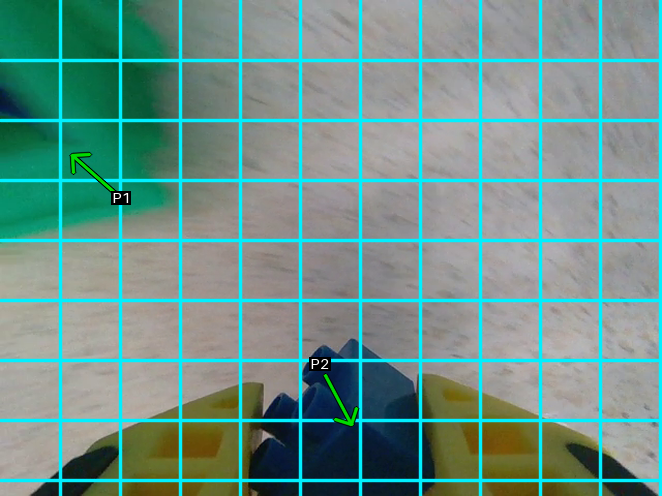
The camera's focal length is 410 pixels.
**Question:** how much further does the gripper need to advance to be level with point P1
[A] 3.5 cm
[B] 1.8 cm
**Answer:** A

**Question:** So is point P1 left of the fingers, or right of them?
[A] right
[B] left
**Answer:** B

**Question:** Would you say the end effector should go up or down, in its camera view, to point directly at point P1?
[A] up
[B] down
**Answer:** A

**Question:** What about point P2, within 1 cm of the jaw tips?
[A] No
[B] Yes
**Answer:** A

